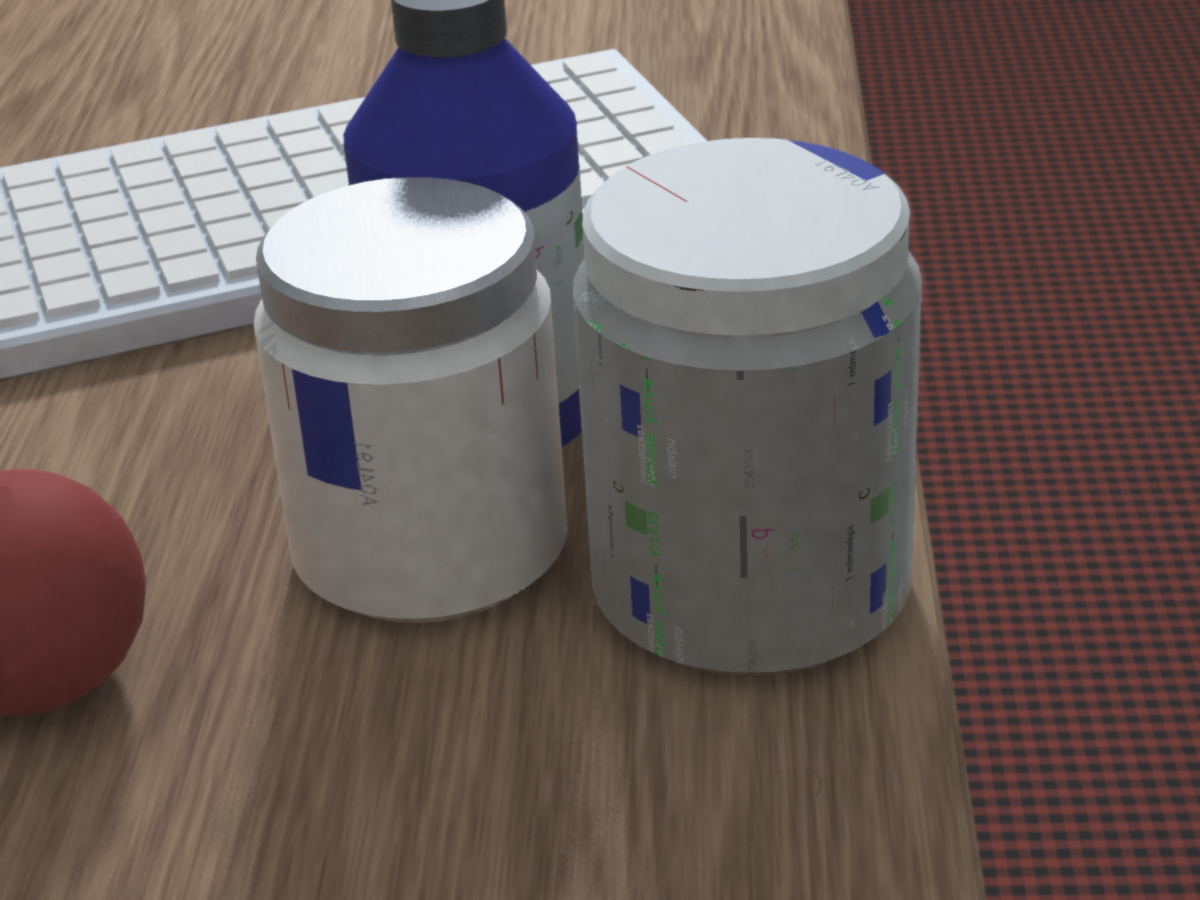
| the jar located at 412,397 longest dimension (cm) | 11.3 |
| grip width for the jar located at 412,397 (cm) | 7.2 |
